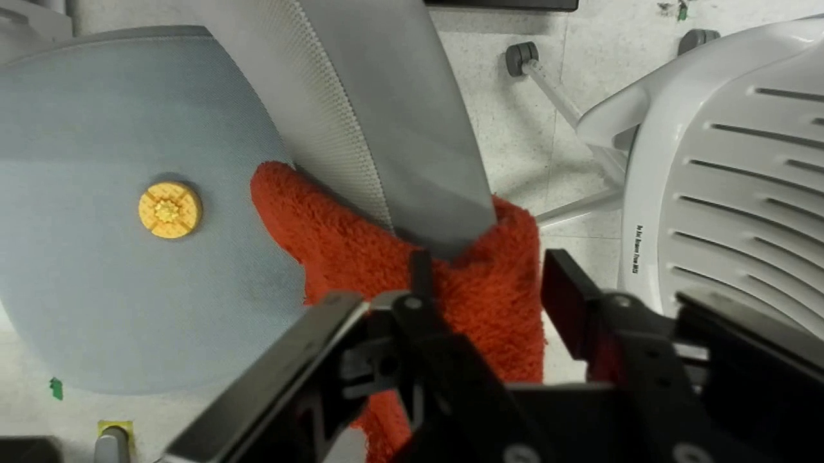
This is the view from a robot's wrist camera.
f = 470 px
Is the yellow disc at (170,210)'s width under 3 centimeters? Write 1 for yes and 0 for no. 0
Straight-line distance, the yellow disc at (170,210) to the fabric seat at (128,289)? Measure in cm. 13.1 centimeters
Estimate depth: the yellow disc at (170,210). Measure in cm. 59.3 centimeters
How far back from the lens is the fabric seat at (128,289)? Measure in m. 0.627 meters
